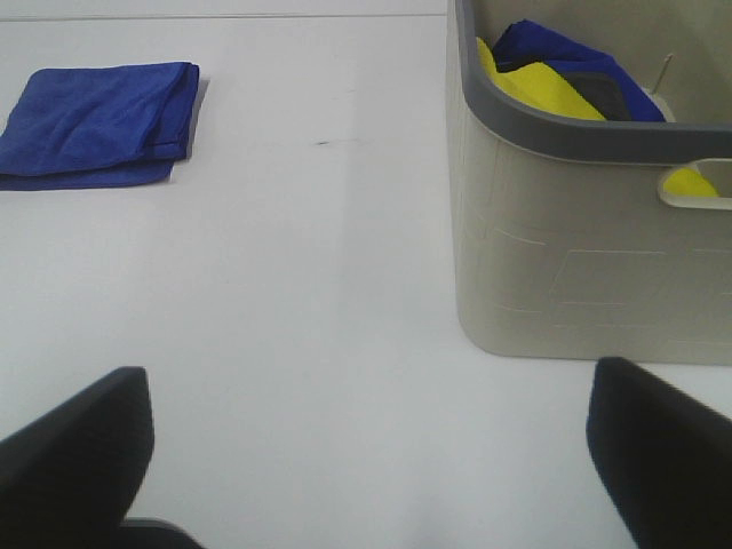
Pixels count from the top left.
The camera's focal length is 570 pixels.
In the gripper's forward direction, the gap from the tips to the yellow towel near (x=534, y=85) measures 37.2 centimeters.
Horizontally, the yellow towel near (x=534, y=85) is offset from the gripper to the right.
